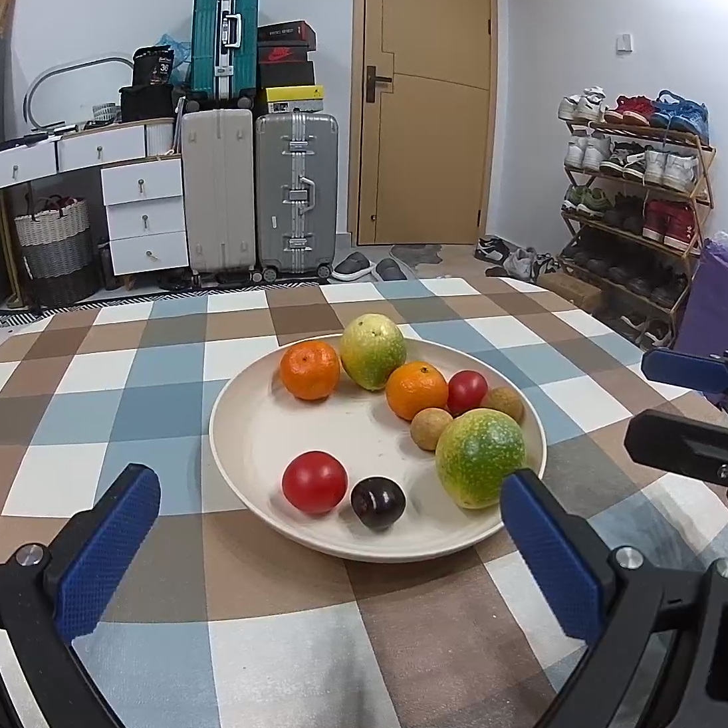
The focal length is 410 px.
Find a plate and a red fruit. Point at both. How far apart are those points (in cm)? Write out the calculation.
Plate: at (257, 429), depth ≈ 25.2 cm
Red fruit: at (312, 480), depth ≈ 18.7 cm
Difference in the image plane ≈ 3.9 cm
Depth difference = 25.2 - 18.7 = 6.5 cm
Total distance = √(difference in the image plane² + depth difference²) = √(3.9² + 6.5²) = 7.6 cm
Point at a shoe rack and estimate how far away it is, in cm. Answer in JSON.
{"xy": [645, 303], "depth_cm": 119.7}
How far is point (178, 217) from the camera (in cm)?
156.9
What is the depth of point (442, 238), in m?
2.45
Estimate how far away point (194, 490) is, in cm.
21.0
